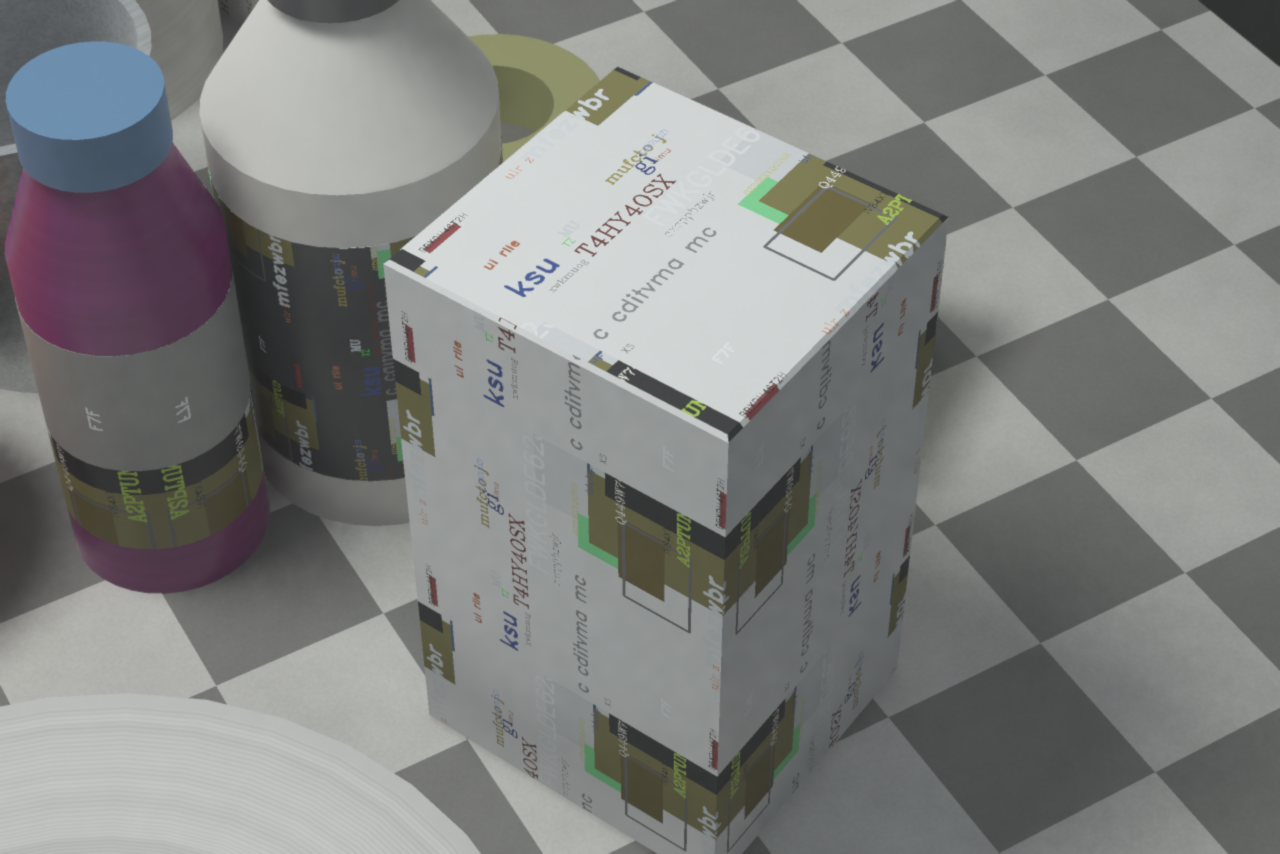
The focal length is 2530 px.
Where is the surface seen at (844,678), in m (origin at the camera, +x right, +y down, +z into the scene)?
(0.042, 0.051, 0.513)

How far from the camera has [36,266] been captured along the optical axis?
49.5cm

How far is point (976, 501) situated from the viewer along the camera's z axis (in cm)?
57.5

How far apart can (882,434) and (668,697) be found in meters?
0.063

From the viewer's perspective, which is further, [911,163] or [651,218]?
[911,163]

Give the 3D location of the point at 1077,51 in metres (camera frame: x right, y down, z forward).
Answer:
(0.120, -0.103, 0.690)

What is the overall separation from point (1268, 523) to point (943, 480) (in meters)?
0.073

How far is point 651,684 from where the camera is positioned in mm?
470

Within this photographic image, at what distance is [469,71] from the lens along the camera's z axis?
0.513 meters

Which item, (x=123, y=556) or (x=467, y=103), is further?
(x=123, y=556)

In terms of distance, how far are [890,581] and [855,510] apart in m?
0.040

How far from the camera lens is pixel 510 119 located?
0.668 metres

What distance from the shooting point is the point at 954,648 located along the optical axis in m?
0.545

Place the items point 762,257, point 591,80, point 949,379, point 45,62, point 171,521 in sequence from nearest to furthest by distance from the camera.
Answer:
point 762,257 < point 45,62 < point 171,521 < point 949,379 < point 591,80

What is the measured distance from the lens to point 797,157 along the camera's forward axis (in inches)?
18.03

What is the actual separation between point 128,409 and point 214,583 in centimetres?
5.9

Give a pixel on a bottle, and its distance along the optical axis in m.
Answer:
[132, 325], 0.498 m

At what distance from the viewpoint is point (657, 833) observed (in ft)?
1.649
